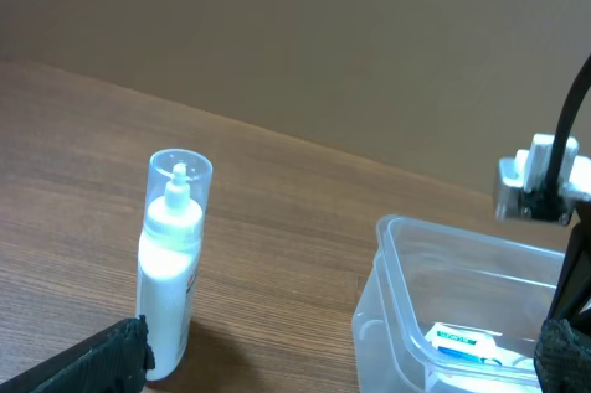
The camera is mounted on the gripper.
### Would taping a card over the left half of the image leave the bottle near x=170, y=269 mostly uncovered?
No

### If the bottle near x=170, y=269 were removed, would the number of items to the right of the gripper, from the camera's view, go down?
No

